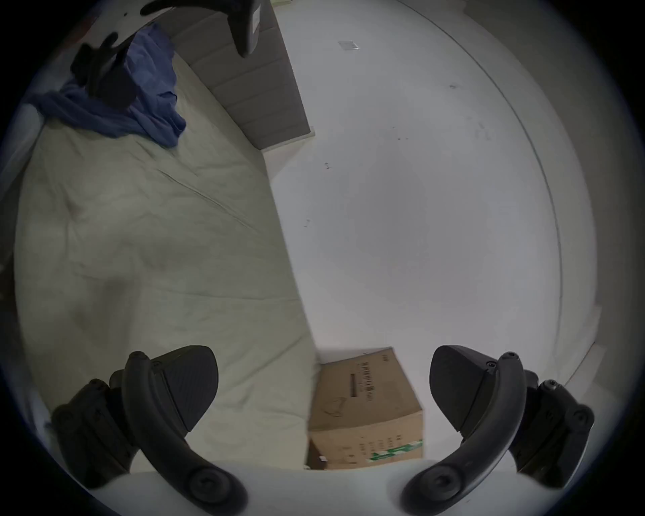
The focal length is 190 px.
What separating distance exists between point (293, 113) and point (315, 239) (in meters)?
0.755

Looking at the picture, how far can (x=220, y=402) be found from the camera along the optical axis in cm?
26.8

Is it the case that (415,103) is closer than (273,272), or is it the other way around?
(273,272)

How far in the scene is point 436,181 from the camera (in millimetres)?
1050

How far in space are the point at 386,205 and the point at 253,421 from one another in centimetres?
118.8

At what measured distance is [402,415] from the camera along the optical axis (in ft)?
1.785

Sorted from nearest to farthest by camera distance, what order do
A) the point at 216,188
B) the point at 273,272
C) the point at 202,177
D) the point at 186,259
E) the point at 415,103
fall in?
the point at 186,259 → the point at 202,177 → the point at 216,188 → the point at 273,272 → the point at 415,103

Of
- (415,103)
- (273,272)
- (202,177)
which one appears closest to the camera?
(202,177)

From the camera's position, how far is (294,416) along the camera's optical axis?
0.492 m

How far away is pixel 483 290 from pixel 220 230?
152.1 cm

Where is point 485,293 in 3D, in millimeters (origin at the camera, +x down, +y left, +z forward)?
(242, -1138, 1000)

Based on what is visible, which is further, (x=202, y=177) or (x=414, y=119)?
(x=414, y=119)

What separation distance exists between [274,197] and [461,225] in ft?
4.094

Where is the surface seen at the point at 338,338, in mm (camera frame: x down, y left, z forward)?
(506, -102, 1144)

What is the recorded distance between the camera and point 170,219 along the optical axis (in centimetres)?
30.1

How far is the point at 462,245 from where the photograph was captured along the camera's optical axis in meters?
1.032

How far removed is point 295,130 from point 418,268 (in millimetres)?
1140

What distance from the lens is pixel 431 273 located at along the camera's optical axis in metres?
1.063

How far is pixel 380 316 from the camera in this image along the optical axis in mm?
1109

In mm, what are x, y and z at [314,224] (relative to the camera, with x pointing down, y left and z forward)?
(-205, 46, 1155)

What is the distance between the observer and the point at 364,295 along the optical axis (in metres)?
1.120

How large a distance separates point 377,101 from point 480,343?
1.968 metres
